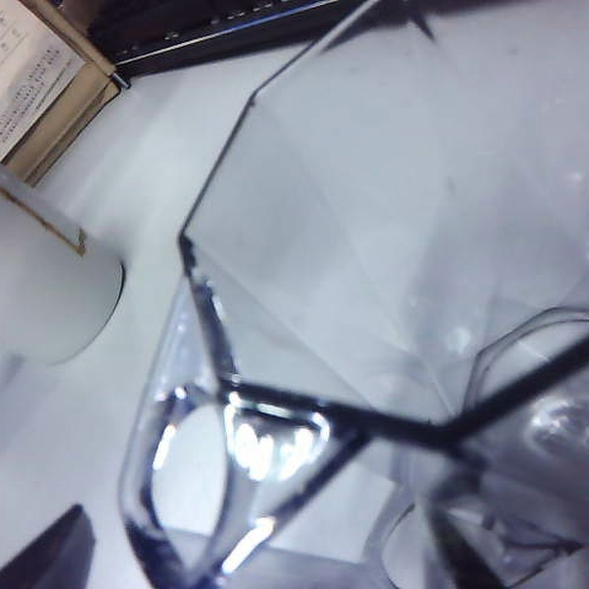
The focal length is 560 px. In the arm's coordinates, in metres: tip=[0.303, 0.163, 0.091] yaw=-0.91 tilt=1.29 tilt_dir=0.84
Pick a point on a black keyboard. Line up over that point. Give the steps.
Black keyboard: pixel (146, 36)
Where the gripper would land: below the picture
Offset right in the picture ≈ -0.145 m
Offset up in the picture ≈ 0.356 m
Picture right, in the arm's axes = (cos(yaw), sin(yaw)) = (cos(-0.91), sin(-0.91)) = (0.614, -0.790)
Picture up, in the arm's axes = (-sin(yaw), cos(yaw)) = (0.790, 0.614)
Move = offset right × picture right + offset up × picture up = -0.145 × (0.614, -0.790) + 0.356 × (0.790, 0.614) = (0.192, 0.333) m
Target = tip + move = (0.303, 0.163) + (0.192, 0.333) = (0.495, 0.496) m
Distance to move = √(0.192² + 0.333²) = 0.384 m
Already lined up (within 0.02 m)? 0.384 ≥ 0.02, so no
